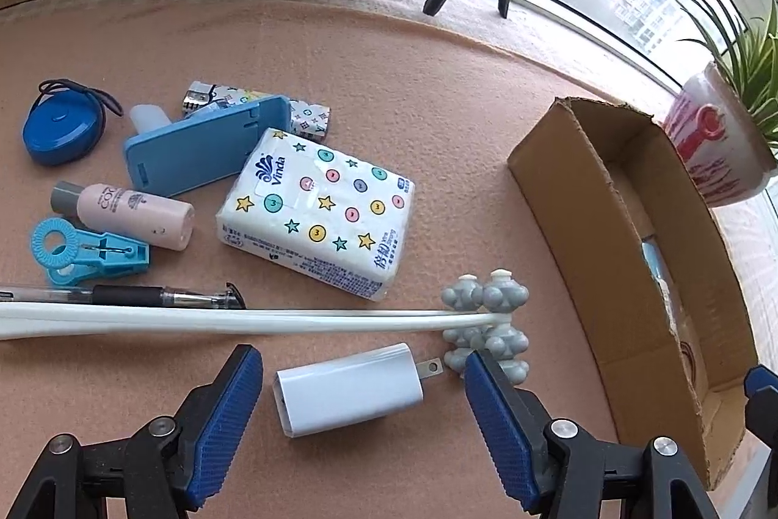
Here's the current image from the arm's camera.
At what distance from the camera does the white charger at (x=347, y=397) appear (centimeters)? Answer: 11.3
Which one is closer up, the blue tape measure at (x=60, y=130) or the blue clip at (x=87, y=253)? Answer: blue clip
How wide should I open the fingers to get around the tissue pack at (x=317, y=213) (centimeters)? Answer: 7.2
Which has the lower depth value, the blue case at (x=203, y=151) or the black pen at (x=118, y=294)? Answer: black pen
